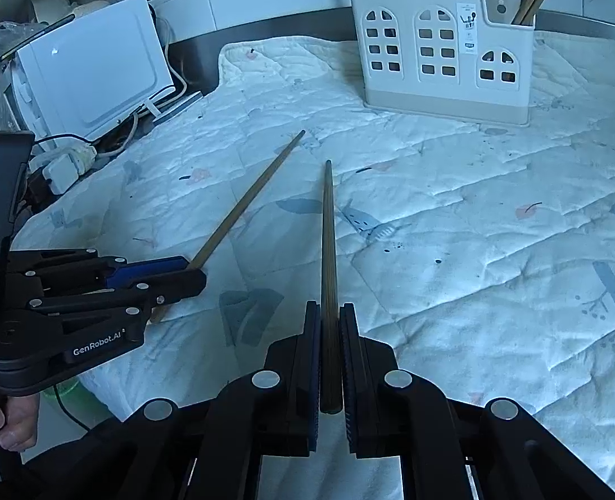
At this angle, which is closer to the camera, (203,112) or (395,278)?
(395,278)

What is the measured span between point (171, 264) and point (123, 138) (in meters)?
0.416

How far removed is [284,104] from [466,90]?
243 millimetres

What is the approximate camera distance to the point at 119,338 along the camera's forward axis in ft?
0.448

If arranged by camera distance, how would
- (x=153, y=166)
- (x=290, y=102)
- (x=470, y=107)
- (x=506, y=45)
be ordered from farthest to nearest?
(x=290, y=102)
(x=153, y=166)
(x=470, y=107)
(x=506, y=45)

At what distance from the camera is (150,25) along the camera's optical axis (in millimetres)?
543

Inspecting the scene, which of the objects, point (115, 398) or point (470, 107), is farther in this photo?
point (470, 107)

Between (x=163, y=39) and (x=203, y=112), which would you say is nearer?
(x=203, y=112)

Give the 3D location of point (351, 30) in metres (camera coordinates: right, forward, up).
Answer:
(0.063, 0.447, 0.332)

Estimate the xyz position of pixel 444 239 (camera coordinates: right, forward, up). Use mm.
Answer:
(83, 199, 5)

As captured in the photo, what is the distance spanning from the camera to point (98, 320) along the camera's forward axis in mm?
136

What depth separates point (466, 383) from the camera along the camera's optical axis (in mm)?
133

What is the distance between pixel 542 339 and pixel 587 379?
33 millimetres

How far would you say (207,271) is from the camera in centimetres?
22.5

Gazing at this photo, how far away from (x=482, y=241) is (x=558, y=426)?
4.68 inches

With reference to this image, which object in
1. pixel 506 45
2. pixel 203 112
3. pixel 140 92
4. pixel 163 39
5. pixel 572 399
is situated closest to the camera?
pixel 572 399

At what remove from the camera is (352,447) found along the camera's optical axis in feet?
0.227

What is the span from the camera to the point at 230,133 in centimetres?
39.4

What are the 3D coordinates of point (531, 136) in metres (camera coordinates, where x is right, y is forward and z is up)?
(0.212, 0.266, 0.105)

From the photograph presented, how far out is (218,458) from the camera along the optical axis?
0.055 meters

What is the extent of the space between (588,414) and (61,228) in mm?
471

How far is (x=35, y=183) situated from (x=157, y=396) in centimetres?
46.7

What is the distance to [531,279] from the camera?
16.0cm
